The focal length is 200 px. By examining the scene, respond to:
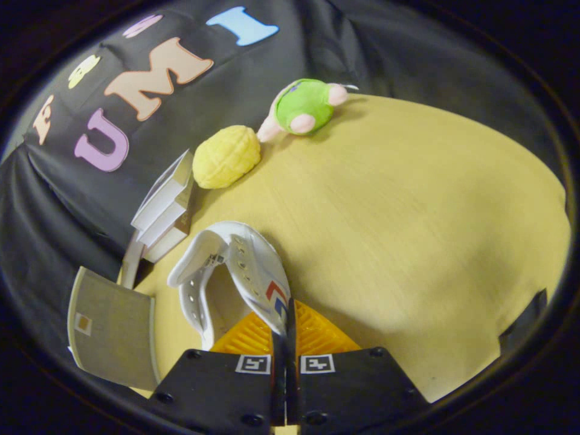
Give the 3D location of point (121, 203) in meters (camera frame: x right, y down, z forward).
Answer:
(-0.885, -0.095, 0.757)

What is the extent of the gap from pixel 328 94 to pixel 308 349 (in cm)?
38.8

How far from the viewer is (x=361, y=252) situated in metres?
0.159

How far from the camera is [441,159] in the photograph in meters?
0.163

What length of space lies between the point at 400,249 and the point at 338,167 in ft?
0.512

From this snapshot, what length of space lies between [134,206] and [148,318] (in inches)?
31.91

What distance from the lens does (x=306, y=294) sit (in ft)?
0.526

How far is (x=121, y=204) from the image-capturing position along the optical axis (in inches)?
29.90

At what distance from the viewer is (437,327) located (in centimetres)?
8.4

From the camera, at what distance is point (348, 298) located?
139mm

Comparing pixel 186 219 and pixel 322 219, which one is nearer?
pixel 322 219

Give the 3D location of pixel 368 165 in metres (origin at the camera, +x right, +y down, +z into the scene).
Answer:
(0.096, -0.073, 0.221)

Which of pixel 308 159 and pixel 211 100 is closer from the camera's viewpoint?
pixel 308 159

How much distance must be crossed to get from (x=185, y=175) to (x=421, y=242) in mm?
466

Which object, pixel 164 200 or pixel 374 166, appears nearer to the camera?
pixel 374 166

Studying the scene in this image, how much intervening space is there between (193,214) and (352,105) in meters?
0.479

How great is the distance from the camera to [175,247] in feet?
1.298

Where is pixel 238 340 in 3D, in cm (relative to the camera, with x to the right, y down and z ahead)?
(-2.8, 7.8, 8.7)

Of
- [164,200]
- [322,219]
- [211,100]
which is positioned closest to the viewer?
[322,219]

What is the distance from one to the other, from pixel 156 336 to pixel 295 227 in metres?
0.344

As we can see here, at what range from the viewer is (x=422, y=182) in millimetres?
164

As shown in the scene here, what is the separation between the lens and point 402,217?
0.157 meters

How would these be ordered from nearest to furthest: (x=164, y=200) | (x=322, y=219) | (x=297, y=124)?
(x=322, y=219) → (x=297, y=124) → (x=164, y=200)
